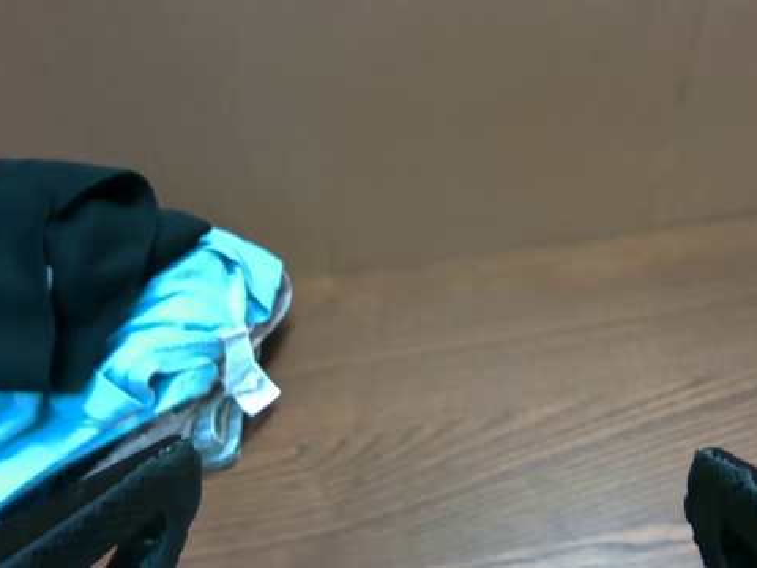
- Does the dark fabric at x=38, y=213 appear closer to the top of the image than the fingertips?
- Yes.
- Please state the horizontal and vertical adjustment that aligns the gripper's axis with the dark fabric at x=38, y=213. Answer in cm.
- Left 25.7cm / down 2.7cm.
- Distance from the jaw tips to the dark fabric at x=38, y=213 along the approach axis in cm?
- 23.4cm.
